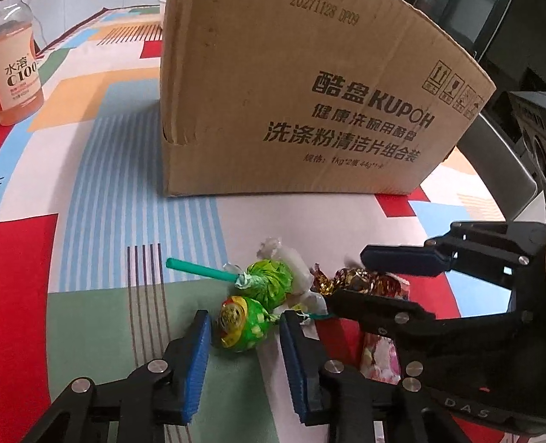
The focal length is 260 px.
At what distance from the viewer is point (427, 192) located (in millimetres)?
276

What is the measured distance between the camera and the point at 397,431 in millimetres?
49

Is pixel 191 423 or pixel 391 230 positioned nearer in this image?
pixel 191 423

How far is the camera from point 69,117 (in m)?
0.181

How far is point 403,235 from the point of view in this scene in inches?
8.22

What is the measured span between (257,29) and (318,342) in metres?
0.125

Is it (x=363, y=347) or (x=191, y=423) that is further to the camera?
(x=363, y=347)

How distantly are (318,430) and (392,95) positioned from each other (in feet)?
0.613

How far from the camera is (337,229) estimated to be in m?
0.186

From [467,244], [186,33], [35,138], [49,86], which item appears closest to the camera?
[186,33]

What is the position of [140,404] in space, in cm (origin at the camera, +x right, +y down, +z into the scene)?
(-3.5, 4.9, 5.1)

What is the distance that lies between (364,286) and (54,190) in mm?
212

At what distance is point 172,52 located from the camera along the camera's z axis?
0.084 meters

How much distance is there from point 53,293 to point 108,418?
87 mm

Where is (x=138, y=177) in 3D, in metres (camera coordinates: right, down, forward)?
(-0.090, -0.032, 0.161)

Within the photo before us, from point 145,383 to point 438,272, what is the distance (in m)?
0.152

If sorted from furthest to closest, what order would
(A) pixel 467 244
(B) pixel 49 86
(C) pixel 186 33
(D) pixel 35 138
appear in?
(B) pixel 49 86
(D) pixel 35 138
(A) pixel 467 244
(C) pixel 186 33

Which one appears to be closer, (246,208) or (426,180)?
(246,208)

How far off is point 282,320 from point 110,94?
27.2 centimetres

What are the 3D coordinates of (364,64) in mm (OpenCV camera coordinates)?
(47, -79, 109)

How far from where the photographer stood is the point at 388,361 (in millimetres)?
123

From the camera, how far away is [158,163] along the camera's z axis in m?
0.173

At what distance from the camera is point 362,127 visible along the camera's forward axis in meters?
0.147
